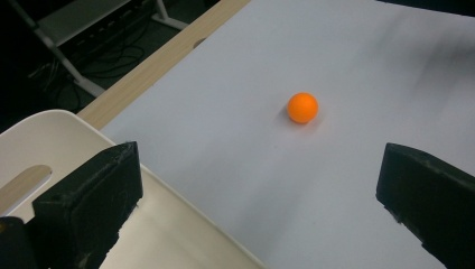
In reality, the orange ball is 1.5 inches wide.
